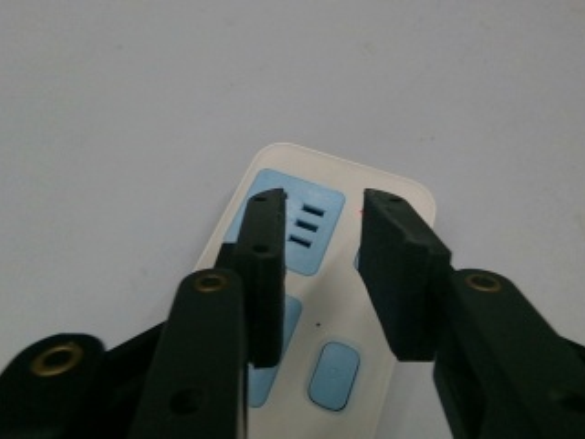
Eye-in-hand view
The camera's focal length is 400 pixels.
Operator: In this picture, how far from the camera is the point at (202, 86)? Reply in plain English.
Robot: The point at (202, 86) sits about 8.1 in away.
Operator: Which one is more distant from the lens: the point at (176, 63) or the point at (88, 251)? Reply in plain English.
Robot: The point at (176, 63), I'd say.
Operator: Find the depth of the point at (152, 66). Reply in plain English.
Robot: I'd estimate 8.4 in.
